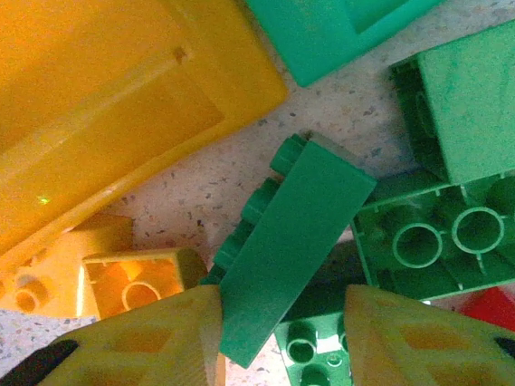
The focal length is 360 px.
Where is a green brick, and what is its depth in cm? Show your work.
Location: (481, 96)
Opposite edges: (477, 34), (514, 168)
Size in pixels = sqrt((514 - 477)^2 + (168 - 34)^2) = 139 px
Real size: about 3.1 cm
Distance from the camera = focal length * real size / size in pixels = 360 * 3.1 / 139 = 8.0 cm
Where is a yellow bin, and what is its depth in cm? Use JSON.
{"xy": [111, 89], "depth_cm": 7.2}
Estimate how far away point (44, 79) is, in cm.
11.7
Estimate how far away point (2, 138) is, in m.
0.123
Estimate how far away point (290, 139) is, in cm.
9.2
